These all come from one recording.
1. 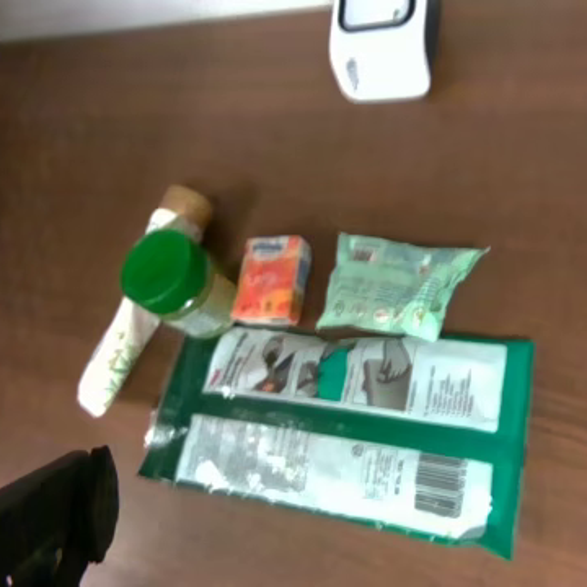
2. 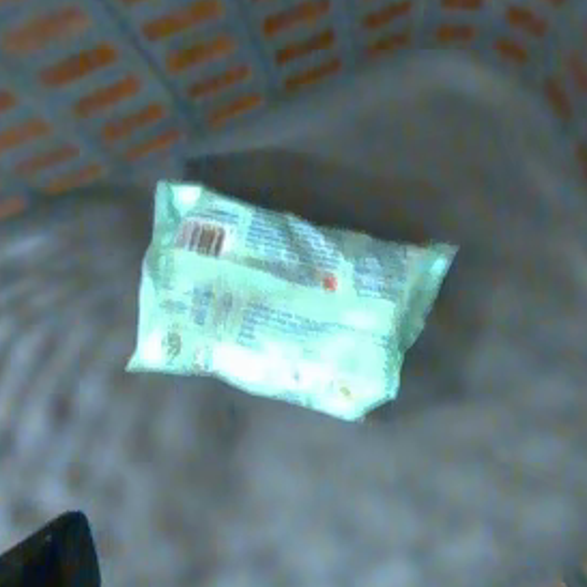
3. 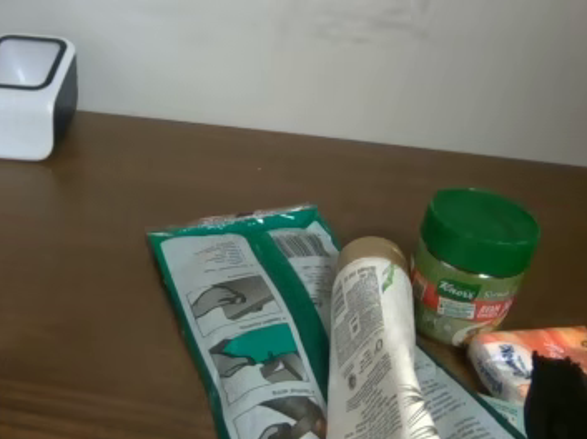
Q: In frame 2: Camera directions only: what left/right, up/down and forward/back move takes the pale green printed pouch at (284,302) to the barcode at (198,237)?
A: Left: 0.036 m, up: 0.026 m, forward: 0.008 m
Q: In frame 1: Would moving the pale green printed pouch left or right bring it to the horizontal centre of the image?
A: Left
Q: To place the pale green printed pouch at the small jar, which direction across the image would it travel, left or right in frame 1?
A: Left
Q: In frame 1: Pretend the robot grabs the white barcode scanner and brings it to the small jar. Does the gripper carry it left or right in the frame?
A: Left
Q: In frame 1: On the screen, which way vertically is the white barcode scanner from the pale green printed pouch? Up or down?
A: Up
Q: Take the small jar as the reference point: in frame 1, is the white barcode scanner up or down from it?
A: Up
